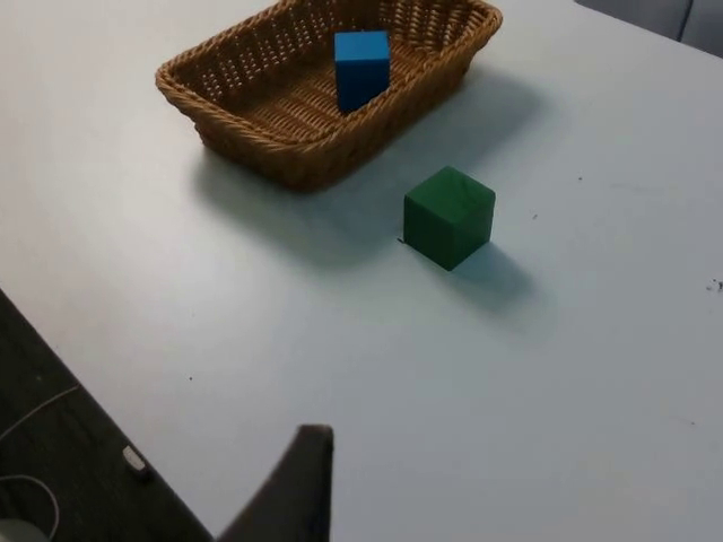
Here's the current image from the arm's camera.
i need the depth for the basket near (243, 136)
In centimeters, please. Roughly is fine. Spell it out.
Fifty-five centimetres.
Depth check: which is nearer the camera, point (101, 282) or the blue cube near (362, 67)?
Point (101, 282).
Depth reading at point (446, 307)? In centimeters, please. Roughly is fine. Spell it out.
Fifty-one centimetres.
Tell me if point (406, 446) is beyond 30 centimetres from the camera.
Yes.
How far off is point (512, 324) from the basket near (243, 136)? In centimeters, please. Roughly is fine. Spell it out.
Twenty-six centimetres.
